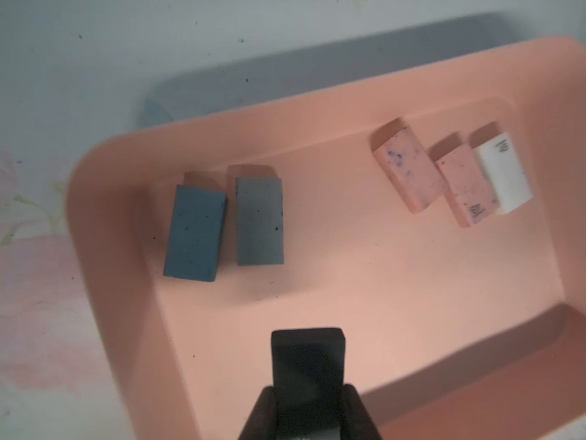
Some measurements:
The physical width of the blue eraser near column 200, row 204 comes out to 2.4 cm.
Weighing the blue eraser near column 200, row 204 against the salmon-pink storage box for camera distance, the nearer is the blue eraser.
